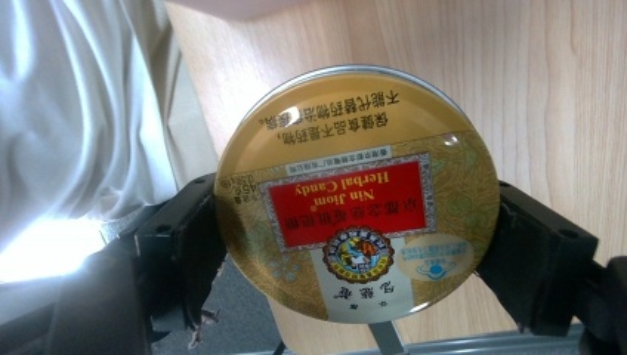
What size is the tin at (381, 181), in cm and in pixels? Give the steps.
True span ≈ 6.7 cm
Endpoints: (232, 256), (477, 134)
Apparent span = sqrt((477 - 232)^2 + (256 - 134)^2) = 274 px
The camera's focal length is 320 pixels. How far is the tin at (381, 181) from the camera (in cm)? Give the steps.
Depth = focal length * true span / apparent span = 320 * 6.7 / 274 = 7.8 cm
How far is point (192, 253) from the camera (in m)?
0.07
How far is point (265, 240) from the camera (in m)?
0.08
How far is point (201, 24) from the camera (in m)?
0.22
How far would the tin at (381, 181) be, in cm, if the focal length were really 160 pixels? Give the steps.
Depth = focal length * true span / apparent span = 160 * 6.7 / 274 = 3.9 cm
